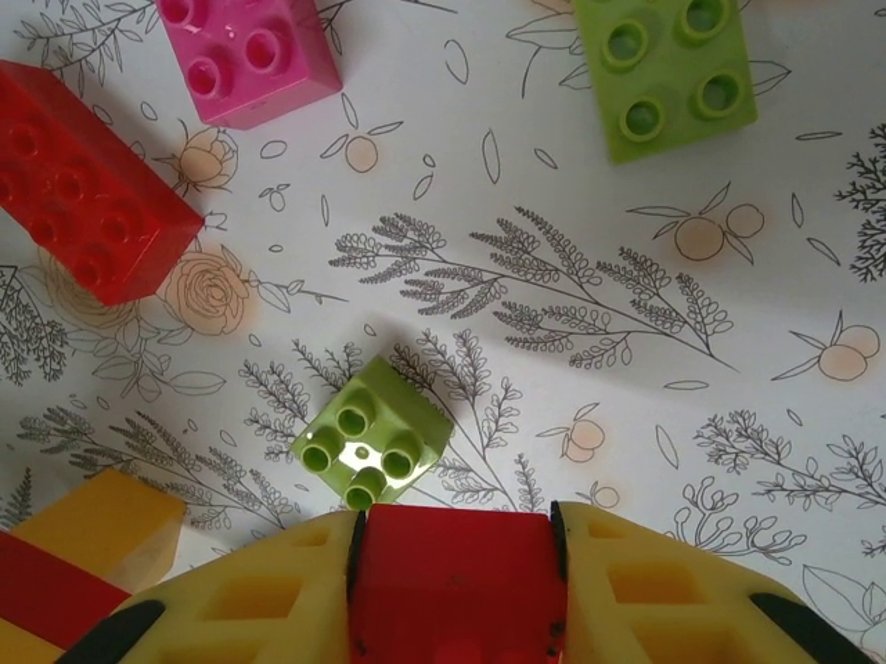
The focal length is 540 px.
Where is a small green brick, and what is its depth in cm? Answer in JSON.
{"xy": [374, 436], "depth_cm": 14.3}
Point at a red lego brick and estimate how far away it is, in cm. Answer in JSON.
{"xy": [457, 581], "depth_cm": 7.7}
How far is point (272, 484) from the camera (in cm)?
17.9
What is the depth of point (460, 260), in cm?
14.7
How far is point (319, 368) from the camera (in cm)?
16.4
